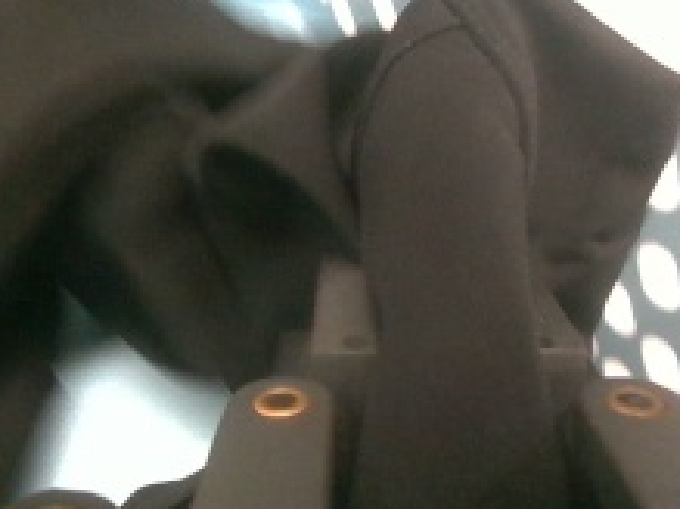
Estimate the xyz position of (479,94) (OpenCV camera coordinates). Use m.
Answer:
(0.018, -0.021, 0.087)

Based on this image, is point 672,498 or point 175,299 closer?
point 672,498

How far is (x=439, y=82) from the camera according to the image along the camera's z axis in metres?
0.089

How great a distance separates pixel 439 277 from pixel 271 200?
1.54 inches

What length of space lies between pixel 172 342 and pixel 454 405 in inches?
2.90

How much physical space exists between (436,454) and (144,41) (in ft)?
0.313

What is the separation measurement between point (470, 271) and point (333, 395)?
0.021 meters

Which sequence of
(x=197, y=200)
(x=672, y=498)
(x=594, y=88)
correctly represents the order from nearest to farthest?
(x=672, y=498) < (x=594, y=88) < (x=197, y=200)

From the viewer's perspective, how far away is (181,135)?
12.8 cm

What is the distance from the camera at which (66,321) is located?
0.155m

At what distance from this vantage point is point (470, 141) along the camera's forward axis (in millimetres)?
84

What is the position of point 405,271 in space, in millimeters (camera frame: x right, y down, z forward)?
(8, 2, 80)

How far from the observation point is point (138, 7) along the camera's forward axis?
0.435 feet

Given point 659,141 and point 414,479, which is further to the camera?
point 659,141

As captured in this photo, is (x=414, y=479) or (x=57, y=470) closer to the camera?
(x=414, y=479)

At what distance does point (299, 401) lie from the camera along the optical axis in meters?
0.074

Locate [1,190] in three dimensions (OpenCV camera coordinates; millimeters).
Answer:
(-58, -11, 117)

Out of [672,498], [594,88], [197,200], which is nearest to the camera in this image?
[672,498]

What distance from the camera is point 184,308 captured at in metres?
0.127

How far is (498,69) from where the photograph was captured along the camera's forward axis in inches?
3.56

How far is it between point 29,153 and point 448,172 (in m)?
0.075

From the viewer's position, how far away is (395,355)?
2.95 inches
